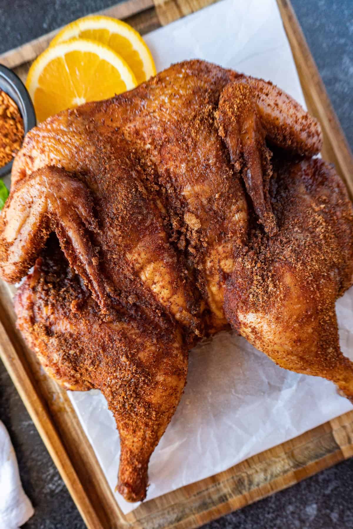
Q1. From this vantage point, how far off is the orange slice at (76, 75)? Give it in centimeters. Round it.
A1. Approximately 38 centimeters.

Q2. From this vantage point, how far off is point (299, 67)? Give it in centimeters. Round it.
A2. Approximately 41 centimeters.

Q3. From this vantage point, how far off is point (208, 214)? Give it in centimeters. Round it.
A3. Approximately 32 centimeters.

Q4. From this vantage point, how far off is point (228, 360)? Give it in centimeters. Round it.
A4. Approximately 40 centimeters.

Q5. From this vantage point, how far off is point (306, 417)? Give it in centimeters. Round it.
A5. Approximately 40 centimeters.

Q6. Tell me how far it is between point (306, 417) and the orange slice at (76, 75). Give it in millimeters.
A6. Approximately 297 millimeters.

